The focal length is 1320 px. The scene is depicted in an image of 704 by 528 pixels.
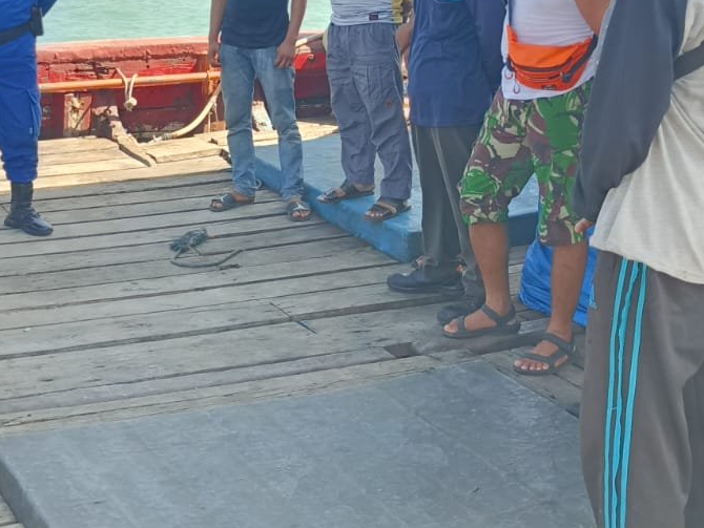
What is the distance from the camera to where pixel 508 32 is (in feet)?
13.8

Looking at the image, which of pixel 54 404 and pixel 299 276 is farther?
pixel 299 276

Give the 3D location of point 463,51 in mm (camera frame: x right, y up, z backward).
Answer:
(406, 769, -4737)

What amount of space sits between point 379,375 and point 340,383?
5.7 inches

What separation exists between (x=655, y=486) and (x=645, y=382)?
18 cm

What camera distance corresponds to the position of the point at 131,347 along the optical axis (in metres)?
4.60

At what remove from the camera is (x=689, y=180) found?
2.28 metres

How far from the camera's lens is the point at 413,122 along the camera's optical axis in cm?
493

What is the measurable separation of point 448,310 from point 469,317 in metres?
0.22

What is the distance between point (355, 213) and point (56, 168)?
6.80 ft

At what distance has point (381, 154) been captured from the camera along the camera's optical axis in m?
5.73

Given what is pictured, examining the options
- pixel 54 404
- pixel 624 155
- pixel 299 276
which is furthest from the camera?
pixel 299 276

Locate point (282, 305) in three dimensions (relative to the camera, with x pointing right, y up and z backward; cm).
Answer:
(-27, -16, -504)

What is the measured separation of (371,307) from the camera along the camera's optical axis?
5018 mm

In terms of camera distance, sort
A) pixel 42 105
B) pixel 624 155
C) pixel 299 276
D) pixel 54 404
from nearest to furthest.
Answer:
pixel 624 155 → pixel 54 404 → pixel 299 276 → pixel 42 105

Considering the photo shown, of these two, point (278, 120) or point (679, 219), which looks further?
point (278, 120)

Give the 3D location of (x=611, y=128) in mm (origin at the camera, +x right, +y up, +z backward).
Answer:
(441, 232, -2244)

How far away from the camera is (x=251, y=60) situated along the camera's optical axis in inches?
248

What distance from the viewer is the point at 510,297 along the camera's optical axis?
462cm

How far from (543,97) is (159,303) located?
69.9 inches

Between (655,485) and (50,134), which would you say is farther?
(50,134)

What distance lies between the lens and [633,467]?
7.70 ft

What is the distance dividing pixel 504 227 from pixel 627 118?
2303 mm
